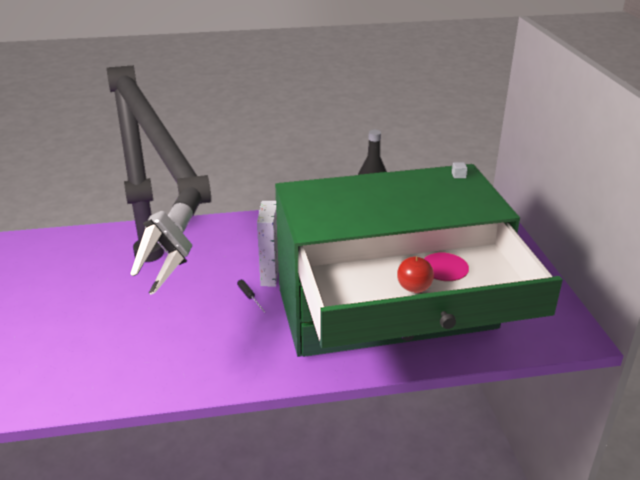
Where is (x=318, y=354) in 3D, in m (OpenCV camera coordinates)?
(-0.003, 0.239, 1.451)

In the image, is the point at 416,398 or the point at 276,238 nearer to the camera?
the point at 276,238

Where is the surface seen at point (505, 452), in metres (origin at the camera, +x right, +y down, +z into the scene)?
(0.560, 0.642, 2.101)

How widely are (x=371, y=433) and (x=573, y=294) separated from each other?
83.1 centimetres

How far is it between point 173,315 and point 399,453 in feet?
2.979

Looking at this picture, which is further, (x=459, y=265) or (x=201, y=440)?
(x=201, y=440)

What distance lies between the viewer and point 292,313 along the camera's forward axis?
1454 mm

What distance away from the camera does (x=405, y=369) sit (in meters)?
1.428

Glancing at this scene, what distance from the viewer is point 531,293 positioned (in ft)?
4.023

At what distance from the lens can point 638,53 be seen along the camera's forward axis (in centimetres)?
524.6

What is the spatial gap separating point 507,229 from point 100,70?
13.815 ft

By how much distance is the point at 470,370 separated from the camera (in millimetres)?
1425

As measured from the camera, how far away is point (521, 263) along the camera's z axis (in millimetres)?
1353

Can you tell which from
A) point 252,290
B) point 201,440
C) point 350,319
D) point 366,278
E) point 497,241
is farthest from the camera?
point 201,440

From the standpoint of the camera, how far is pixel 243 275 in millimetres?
1703

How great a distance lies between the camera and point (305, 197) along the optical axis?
1.450m

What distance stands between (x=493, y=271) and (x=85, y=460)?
54.72 inches

